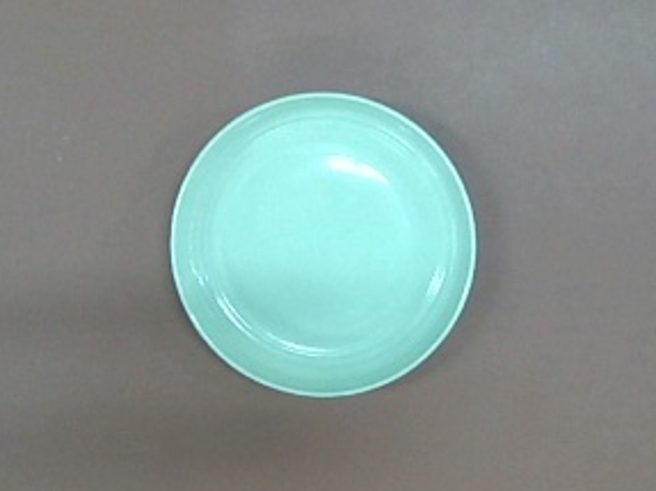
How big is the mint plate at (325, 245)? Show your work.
Physical span ≈ 19.9 cm
Edges: (170, 246), (476, 246)
Apparent span = 476 − 170 = 306 px
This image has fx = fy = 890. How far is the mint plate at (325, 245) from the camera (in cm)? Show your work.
Depth = focal length × physical span ÷ apparent span = 890 × 19.9 ÷ 306 = 57.9 cm
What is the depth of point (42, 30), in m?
0.58
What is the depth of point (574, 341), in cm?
60.3
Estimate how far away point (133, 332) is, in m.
0.61
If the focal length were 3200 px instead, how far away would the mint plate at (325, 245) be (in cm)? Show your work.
Depth = focal length × physical span ÷ apparent span = 3200 × 19.9 ÷ 306 = 208.1 cm
